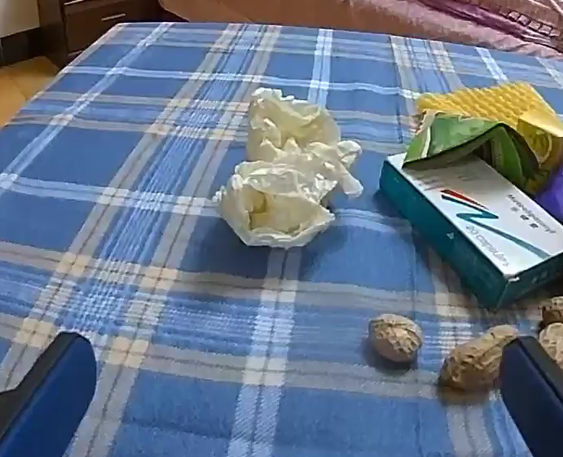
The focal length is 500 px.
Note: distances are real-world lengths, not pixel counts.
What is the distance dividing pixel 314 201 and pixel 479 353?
83 mm

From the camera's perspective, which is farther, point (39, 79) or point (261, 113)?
point (39, 79)

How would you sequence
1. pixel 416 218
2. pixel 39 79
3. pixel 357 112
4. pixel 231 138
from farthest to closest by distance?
pixel 39 79 > pixel 357 112 > pixel 231 138 > pixel 416 218

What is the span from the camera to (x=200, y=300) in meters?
0.18

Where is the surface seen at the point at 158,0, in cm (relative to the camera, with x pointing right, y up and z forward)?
(-47.4, 85.5, 171.8)

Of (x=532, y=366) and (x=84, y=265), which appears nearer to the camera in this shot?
(x=532, y=366)

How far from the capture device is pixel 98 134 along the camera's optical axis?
275 mm

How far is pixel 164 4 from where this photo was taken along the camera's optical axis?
1.69m

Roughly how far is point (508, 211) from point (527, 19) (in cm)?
86.8

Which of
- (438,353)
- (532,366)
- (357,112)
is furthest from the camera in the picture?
(357,112)

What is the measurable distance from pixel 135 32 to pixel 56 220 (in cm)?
27.5

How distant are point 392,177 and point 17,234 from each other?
174 mm

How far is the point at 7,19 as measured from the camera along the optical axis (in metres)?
1.67

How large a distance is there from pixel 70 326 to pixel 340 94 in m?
0.23

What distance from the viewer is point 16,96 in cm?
156.3

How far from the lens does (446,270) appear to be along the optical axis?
0.650 ft

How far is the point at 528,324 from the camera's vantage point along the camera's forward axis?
17.5cm

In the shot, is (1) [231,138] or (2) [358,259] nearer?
(2) [358,259]

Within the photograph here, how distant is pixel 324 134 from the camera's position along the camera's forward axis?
22.4 cm

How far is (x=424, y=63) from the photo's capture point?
386 mm

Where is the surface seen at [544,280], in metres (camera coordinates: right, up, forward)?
(0.106, -0.022, 0.183)

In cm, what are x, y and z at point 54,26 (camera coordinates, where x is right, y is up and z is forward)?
(-85.1, 73.5, 161.9)

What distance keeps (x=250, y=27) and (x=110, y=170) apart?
25.5cm
